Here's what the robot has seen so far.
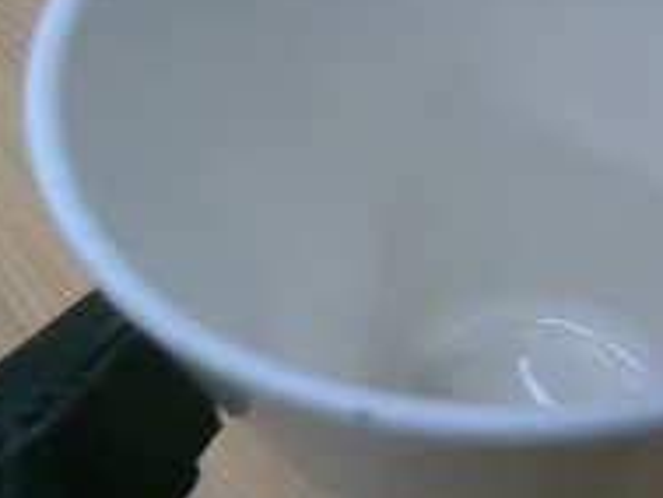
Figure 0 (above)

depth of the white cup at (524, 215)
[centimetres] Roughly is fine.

Roughly 13 centimetres from the viewpoint.

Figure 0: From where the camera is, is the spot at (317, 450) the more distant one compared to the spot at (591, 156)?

No.

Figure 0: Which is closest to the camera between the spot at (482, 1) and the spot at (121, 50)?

Pretty sure it's the spot at (121, 50).

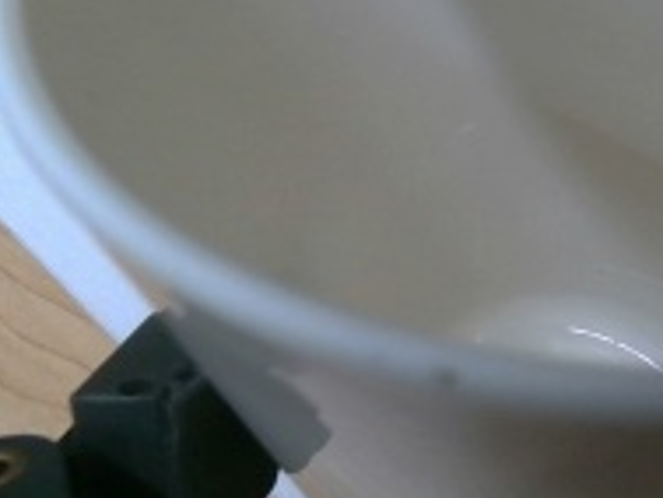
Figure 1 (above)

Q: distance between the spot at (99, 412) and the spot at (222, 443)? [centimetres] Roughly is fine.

roughly 1 centimetre

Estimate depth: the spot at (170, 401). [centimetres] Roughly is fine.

About 7 centimetres.

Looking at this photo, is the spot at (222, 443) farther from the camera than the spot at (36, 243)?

No.

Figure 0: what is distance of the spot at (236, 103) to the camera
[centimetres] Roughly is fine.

I'd estimate 9 centimetres.

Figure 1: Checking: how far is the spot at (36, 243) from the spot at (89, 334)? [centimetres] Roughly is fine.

Around 2 centimetres, point to point.

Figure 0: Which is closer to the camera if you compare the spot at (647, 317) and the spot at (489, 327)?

It's the spot at (647, 317).

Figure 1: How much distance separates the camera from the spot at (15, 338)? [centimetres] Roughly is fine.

Its depth is about 18 centimetres.

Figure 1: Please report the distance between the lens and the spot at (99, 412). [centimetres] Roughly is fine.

I'd say 7 centimetres.

